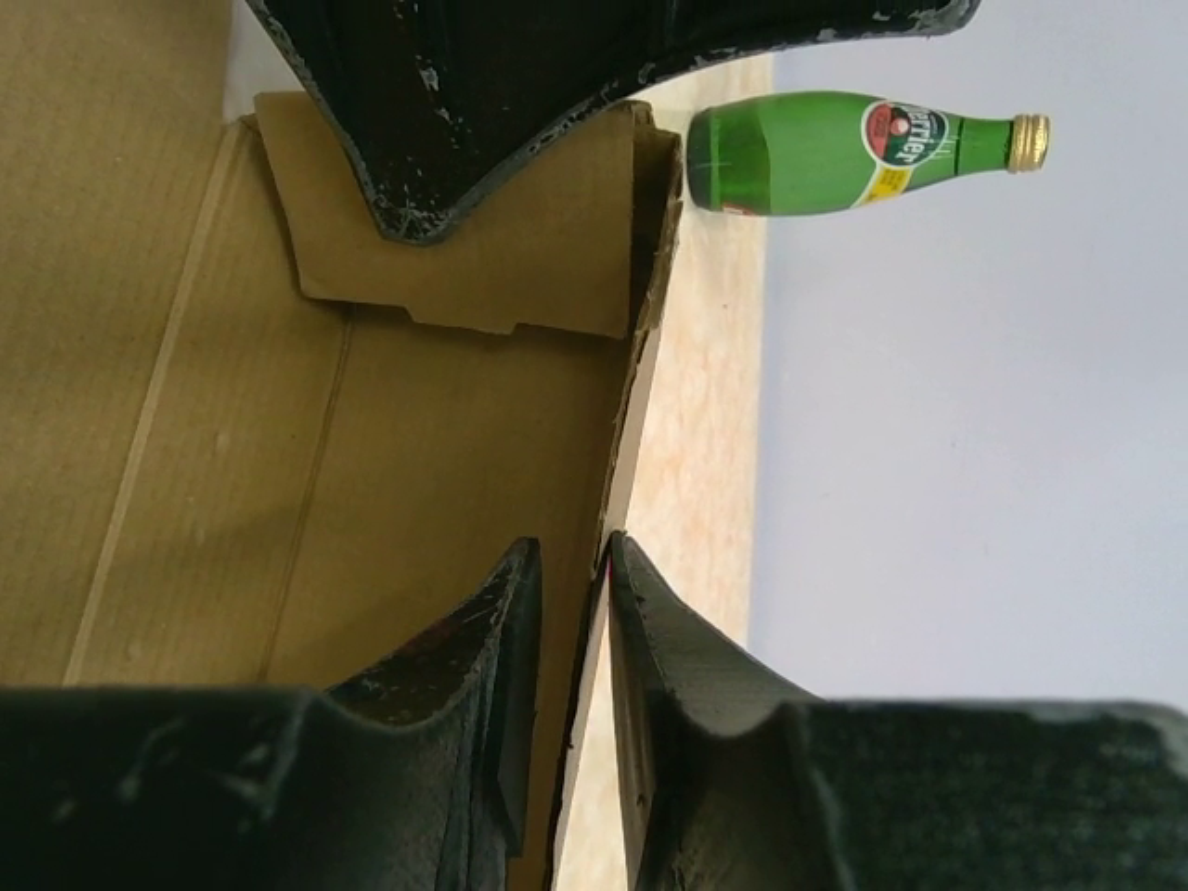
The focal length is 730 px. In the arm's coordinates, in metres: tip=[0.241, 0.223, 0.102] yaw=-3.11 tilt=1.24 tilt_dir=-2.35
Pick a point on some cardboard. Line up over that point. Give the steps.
Cardboard: at (257, 477)
Going straight down, the gripper lands at: (276, 506)
Gap right in the picture ≈ -0.005 m
Gap up in the picture ≈ 0.008 m
Picture right, in the arm's axes = (cos(yaw), sin(yaw)) = (cos(-3.11), sin(-3.11)) = (-1.000, -0.032)
Picture up, in the arm's axes = (-sin(yaw), cos(yaw)) = (0.032, -1.000)
Move = gap right × picture right + gap up × picture up = -0.005 × (-1.000, -0.032) + 0.008 × (0.032, -1.000) = (0.005, -0.008) m
New position = tip + move = (0.241, 0.223) + (0.005, -0.008) = (0.246, 0.215) m
Distance to move = √(0.005² + (-0.008)²) = 0.009 m
Lined up already (within 0.02 m)? 0.009 < 0.02, so yes
